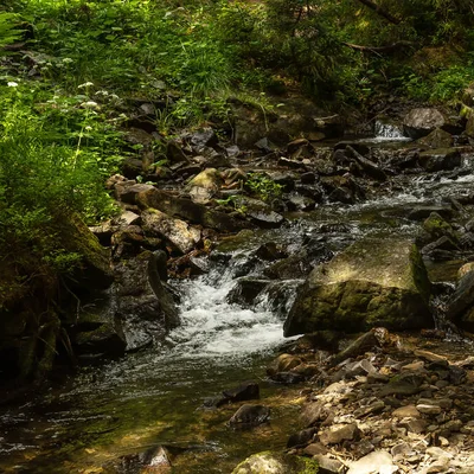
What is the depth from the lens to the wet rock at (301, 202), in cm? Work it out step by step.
Edges: (286, 197), (313, 209)
Real size parallel to the image plane ≈ 40.0 cm
Size in pixels = √((313 - 286)² + (209 - 197)²) = 30 px
Focal length ≈ 700 px
Depth = focal length · real size / size in pixels = 700 · 40.0 / 30 = 933.3 cm
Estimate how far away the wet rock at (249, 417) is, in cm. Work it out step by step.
Edges: (229, 418), (270, 416)
Real size parallel to the image plane ≈ 25.9 cm
Size in pixels = √((270 - 229)² + (418 - 416)²) = 41 px
Depth = focal length · real size / size in pixels = 700 · 25.9 / 41 = 442.2 cm
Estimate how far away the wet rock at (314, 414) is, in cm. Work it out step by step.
Edges: (299, 423), (326, 408)
Real size parallel to the image plane ≈ 19.1 cm
Size in pixels = √((326 - 299)² + (423 - 408)²) = 31 px
Depth = focal length · real size / size in pixels = 700 · 19.1 / 31 = 431.3 cm
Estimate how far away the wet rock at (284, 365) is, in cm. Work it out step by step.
Edges: (267, 374), (298, 356)
Real size parallel to the image plane ≈ 26.8 cm
Size in pixels = √((298 - 267)² + (374 - 356)²) = 36 px
Depth = focal length · real size / size in pixels = 700 · 26.8 / 36 = 521.1 cm
